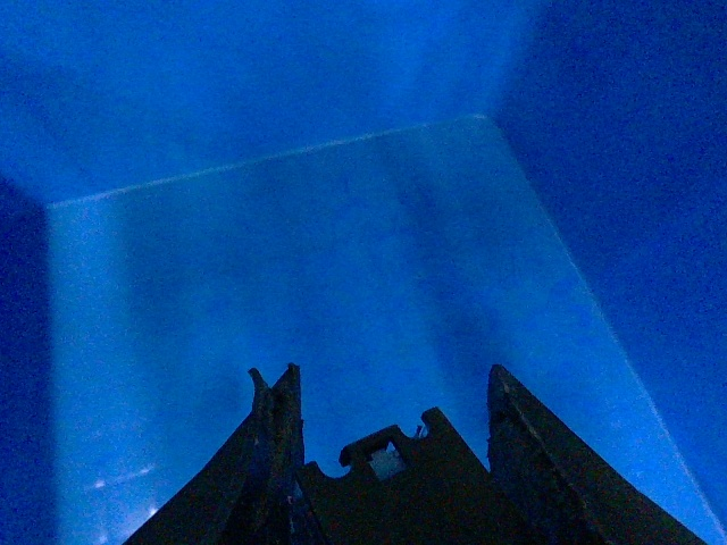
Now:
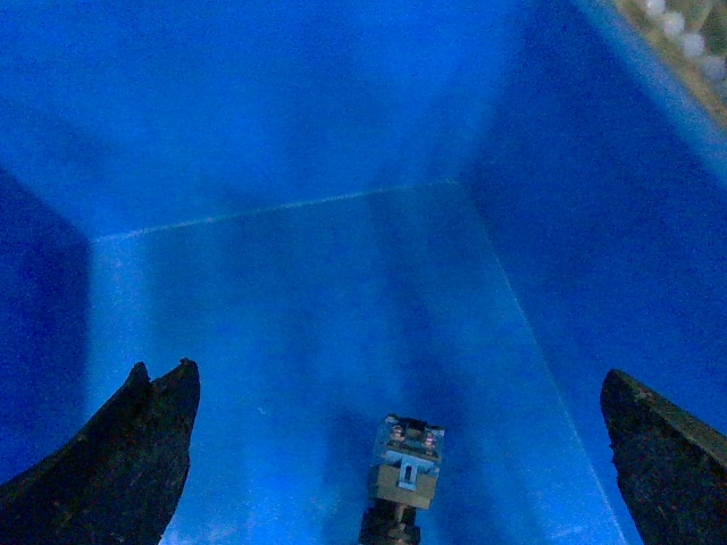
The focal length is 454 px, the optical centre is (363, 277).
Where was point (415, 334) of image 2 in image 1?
[450, 300]
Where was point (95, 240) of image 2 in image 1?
[52, 206]
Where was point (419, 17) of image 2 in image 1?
out of view
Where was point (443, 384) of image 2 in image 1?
[489, 357]
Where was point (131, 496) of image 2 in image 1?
on the gripper
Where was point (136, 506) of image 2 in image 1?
on the gripper
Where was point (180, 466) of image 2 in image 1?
on the gripper
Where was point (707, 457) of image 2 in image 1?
on the gripper
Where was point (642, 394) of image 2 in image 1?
on the gripper
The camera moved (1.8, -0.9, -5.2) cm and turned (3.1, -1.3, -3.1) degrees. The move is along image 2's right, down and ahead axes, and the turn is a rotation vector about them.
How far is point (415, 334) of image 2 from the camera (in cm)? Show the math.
Same point in image 1: (450, 300)
Lens distortion: small
Corrected for the turn = (450, 300) rotated by (-3.1, 1.3, 3.1) degrees = (459, 330)
Shift in x = 459 - 415 = 44 px
Pixels from centre = 459 - 363 = 96 px
Depth = (focal length * move right - pixels from centre * move ahead) / shift = (454 * 1.8 - 96 * (-5.2)) / 44 = (817.2 - (-499.2)) / 44 = 1316.4 / 44 = 29.9 cm
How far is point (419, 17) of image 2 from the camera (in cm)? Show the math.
Same point in image 1: out of view, so can't triangulate
Depth by eye: about 23.7 cm
